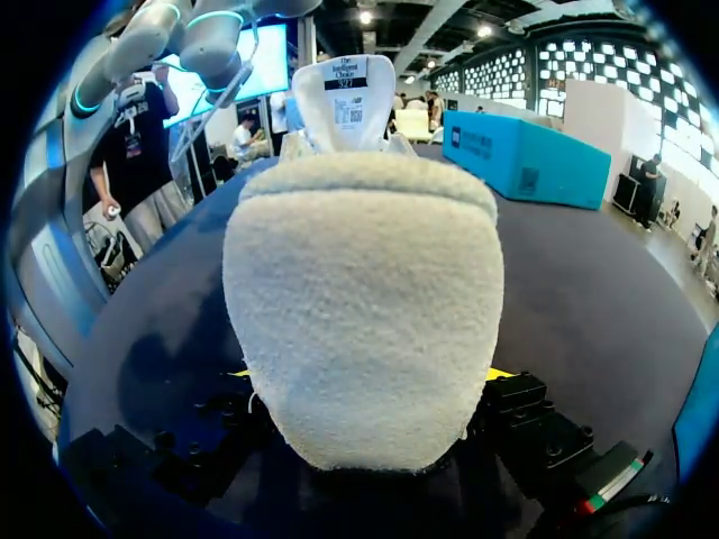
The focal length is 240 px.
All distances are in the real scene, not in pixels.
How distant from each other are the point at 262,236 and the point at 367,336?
31 millimetres

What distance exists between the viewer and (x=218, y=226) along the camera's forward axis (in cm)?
30.6

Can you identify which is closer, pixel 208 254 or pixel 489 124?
pixel 208 254

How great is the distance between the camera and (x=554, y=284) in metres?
0.18

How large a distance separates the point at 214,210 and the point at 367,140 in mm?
386

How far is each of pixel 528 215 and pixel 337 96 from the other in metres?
0.31

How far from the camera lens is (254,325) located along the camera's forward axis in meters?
0.05

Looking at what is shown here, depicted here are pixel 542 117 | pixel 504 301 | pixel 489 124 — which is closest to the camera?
pixel 504 301

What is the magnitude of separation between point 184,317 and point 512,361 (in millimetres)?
268

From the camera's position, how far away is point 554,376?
11.3cm

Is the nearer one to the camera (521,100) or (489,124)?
(489,124)

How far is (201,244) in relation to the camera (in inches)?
10.50

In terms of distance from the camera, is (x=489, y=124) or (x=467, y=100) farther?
(x=467, y=100)

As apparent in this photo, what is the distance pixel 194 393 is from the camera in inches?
4.33

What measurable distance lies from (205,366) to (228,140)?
170.76 inches

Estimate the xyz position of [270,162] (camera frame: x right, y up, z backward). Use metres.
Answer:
(-0.359, 0.388, -0.681)

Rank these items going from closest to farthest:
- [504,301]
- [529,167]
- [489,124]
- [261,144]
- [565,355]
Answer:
[565,355] < [504,301] < [529,167] < [489,124] < [261,144]

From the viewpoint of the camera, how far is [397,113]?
2.44 metres

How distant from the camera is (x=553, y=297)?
0.17 metres

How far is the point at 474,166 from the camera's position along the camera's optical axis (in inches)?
16.89

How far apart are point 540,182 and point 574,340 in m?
0.31

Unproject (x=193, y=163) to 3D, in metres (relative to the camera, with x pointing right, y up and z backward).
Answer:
(-1.577, 0.979, -1.424)

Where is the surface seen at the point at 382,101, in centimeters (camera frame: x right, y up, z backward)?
(0.5, 11.5, -12.5)
